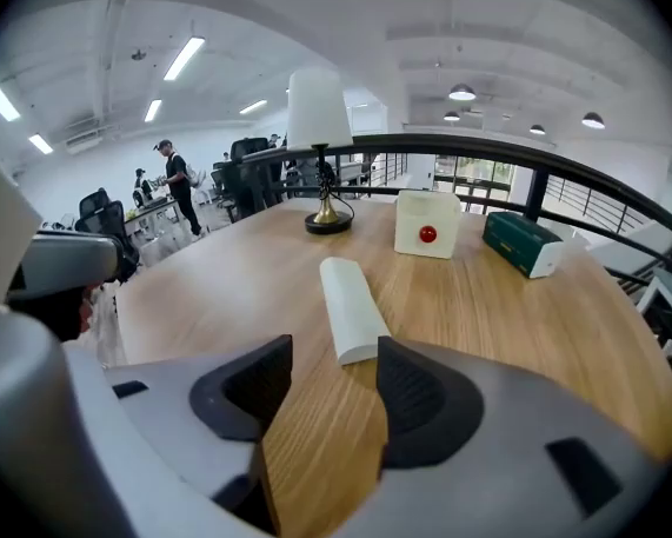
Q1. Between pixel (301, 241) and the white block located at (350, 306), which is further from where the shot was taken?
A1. Pixel (301, 241).

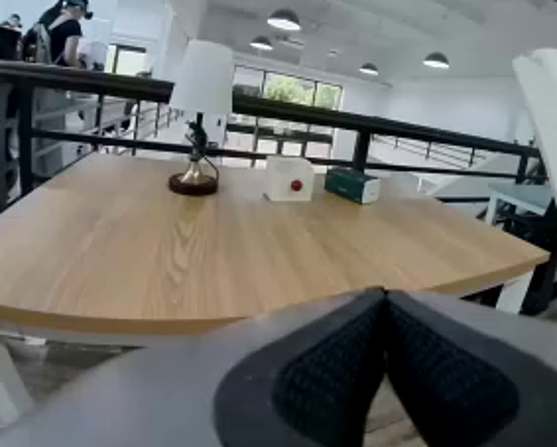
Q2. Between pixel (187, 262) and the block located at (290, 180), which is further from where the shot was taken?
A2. The block located at (290, 180).

